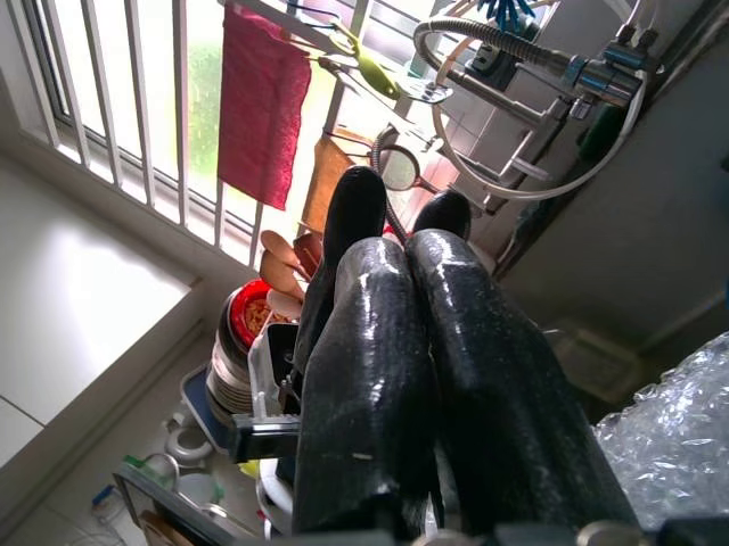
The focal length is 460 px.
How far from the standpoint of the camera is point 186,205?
92.0 centimetres

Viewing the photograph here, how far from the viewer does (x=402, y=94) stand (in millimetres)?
575

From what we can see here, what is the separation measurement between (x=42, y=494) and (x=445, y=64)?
1039 mm

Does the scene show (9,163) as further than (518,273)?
Yes

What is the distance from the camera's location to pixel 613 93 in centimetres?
31.5

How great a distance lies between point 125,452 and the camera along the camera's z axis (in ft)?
3.082

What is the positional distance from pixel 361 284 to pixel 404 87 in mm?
544

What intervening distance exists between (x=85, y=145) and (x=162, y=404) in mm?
583

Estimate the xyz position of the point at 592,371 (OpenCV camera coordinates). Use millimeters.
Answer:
(317, 145, 611)

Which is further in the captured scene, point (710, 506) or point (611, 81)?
point (611, 81)

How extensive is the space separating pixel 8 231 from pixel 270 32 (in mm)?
736

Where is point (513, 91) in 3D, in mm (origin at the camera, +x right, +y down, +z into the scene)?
(183, -207, 538)

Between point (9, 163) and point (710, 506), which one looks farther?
point (9, 163)

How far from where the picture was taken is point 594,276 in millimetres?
585

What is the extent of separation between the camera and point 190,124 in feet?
2.822

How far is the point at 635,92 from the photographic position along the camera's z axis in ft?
1.018

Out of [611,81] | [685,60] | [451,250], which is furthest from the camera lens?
[685,60]

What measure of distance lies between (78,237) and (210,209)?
0.313 metres

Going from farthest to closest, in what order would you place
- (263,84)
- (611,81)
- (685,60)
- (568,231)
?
(263,84) → (568,231) → (685,60) → (611,81)

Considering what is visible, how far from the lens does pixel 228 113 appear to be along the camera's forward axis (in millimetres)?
757

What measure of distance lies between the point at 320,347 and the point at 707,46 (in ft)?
1.625

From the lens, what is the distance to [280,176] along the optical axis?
782 millimetres

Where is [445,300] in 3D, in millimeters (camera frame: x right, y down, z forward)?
(13, 5, 67)
